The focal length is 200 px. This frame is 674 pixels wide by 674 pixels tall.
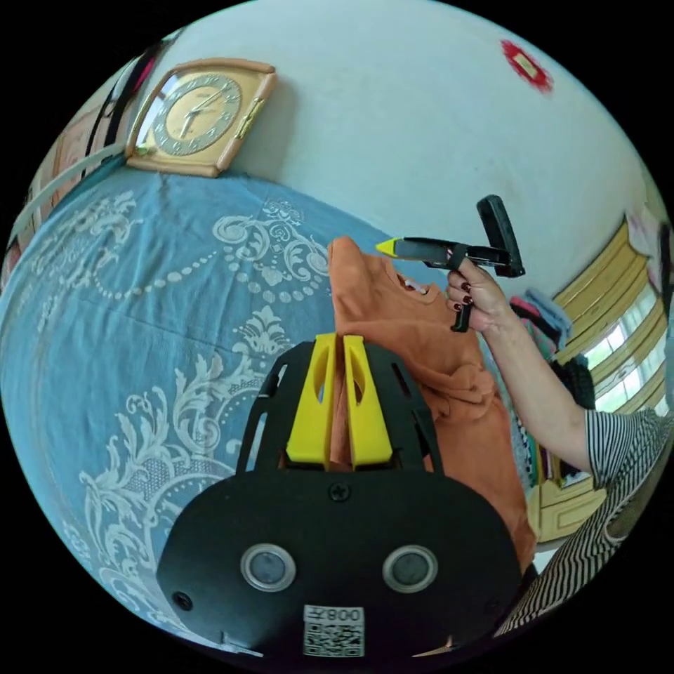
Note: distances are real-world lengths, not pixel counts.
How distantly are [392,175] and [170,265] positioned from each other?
72.2cm

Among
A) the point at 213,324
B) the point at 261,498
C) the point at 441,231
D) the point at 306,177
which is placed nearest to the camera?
the point at 261,498

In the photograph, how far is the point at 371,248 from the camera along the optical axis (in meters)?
0.557

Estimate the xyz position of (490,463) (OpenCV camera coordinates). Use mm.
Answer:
(351, 279, 328)

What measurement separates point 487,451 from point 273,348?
51.0cm

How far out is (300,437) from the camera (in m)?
0.067

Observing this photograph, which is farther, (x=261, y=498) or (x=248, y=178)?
(x=248, y=178)

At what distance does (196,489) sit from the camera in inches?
5.07

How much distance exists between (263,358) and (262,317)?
0.065m

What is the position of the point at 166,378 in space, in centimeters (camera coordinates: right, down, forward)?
(-19.3, 3.7, 16.5)

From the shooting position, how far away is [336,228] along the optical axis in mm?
523

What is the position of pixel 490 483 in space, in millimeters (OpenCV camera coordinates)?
(337, 313, 295)

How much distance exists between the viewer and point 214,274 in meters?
0.262

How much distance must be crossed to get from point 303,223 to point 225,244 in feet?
0.773

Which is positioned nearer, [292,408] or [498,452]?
[292,408]

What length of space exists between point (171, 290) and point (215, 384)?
157 millimetres

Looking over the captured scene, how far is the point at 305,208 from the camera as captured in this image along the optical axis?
1.669ft

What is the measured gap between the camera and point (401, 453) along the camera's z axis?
0.202 feet

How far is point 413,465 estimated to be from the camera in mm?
57

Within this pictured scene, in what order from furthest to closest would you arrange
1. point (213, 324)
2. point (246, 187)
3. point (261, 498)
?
point (246, 187), point (213, 324), point (261, 498)

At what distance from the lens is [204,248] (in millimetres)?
274

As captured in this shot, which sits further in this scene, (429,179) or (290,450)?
(429,179)

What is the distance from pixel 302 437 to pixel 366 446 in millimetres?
23
